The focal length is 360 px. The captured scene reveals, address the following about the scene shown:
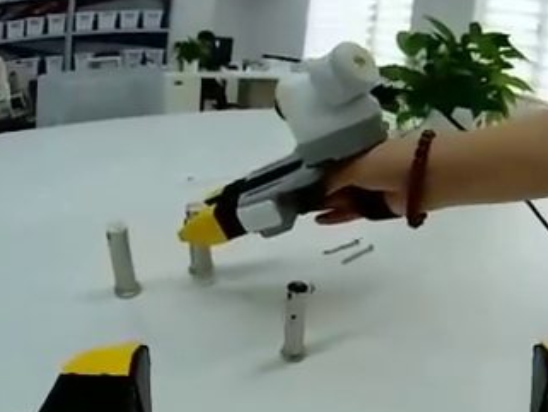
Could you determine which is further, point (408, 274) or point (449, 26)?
point (449, 26)

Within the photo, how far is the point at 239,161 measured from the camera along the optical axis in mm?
674

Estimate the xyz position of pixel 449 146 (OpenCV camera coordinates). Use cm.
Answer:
(11.3, -3.9, 21.3)

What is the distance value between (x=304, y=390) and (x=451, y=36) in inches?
34.96

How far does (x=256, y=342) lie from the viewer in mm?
264

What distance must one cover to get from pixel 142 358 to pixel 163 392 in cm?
13.8

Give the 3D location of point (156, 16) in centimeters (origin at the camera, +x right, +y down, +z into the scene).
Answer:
(-171.8, -254.3, 431.7)

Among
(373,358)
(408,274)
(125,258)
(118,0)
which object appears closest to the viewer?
(373,358)

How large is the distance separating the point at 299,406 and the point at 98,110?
107.0 centimetres

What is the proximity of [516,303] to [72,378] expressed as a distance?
1.231ft

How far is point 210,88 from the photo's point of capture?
3877 mm

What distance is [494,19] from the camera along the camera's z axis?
1.997 m

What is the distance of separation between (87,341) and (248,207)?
16.9 cm

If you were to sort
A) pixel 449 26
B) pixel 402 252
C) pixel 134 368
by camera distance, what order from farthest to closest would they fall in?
1. pixel 449 26
2. pixel 402 252
3. pixel 134 368

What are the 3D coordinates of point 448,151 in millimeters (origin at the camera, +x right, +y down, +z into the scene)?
(111, -35, 212)

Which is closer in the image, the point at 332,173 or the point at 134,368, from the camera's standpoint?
the point at 134,368

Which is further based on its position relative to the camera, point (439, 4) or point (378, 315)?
point (439, 4)

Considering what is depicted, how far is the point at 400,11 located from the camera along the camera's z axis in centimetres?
280.5

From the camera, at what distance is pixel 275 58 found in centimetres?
369.1

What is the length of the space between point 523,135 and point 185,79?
2960mm

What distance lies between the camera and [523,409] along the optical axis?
18.3 cm

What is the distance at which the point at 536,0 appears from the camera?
5.460 feet

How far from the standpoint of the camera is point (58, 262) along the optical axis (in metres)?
0.335
